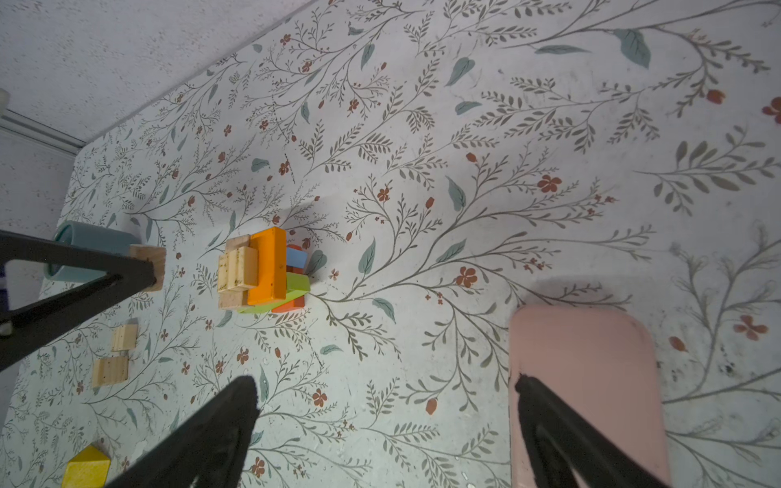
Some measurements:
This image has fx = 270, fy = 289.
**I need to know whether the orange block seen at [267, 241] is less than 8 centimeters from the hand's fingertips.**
Nope

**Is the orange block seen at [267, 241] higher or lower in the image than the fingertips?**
Higher

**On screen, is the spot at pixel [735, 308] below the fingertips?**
Nope

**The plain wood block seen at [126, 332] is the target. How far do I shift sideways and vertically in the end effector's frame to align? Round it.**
Left by 35 centimeters / down by 18 centimeters

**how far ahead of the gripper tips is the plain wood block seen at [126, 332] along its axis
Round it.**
21 centimeters

